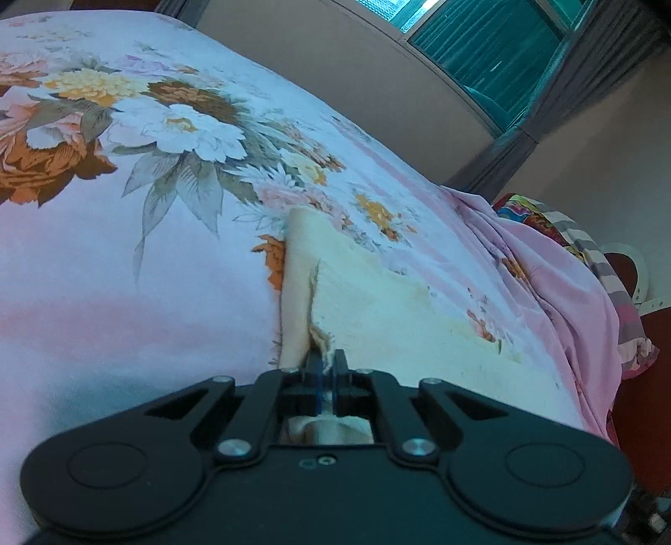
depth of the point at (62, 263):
10 cm
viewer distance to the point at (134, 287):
12 cm
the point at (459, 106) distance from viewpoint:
133 cm
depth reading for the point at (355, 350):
17 cm
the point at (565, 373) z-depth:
51 cm
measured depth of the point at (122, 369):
9 cm
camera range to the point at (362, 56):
121 cm
